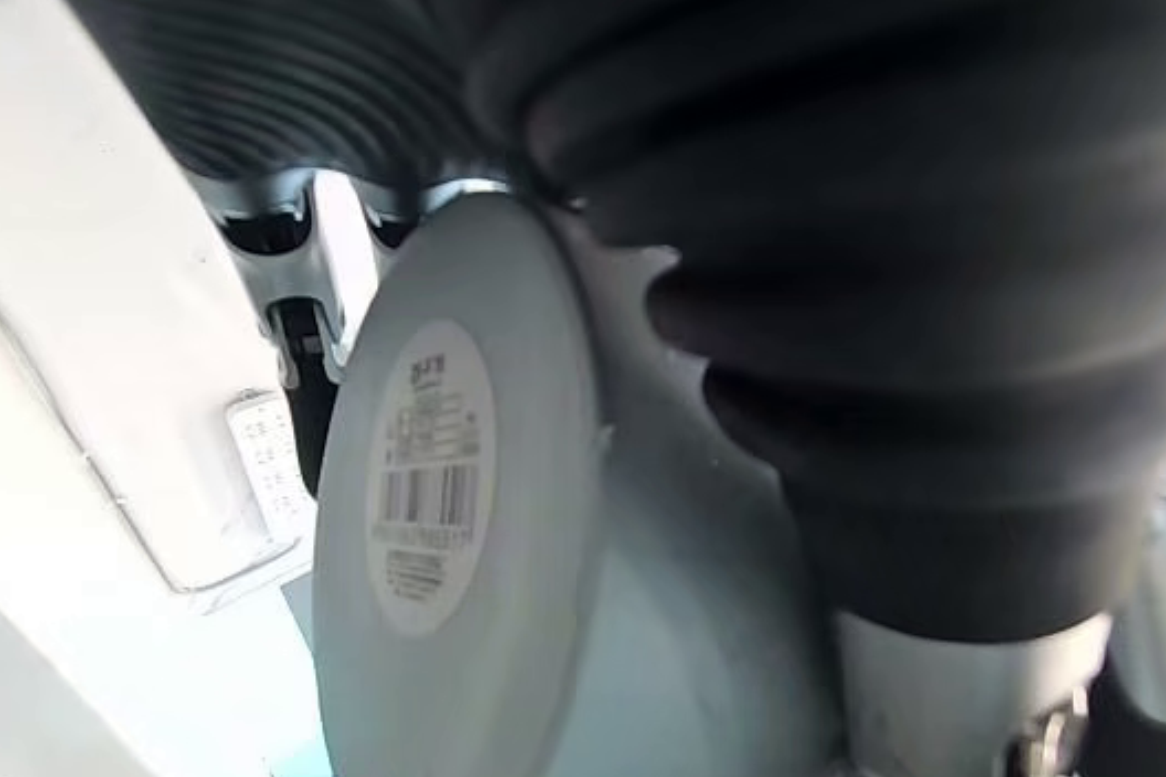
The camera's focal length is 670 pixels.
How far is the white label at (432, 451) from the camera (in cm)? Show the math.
Actual span ≈ 3.9 cm
Endpoints: (424, 633), (438, 322)
Apparent span = sqrt((438 - 424)^2 + (633 - 322)^2) = 311 px
Depth = focal length * actual span / apparent span = 670 * 3.9 / 311 = 8.4 cm
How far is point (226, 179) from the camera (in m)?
0.098
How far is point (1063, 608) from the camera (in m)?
0.065
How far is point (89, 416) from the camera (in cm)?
67.3
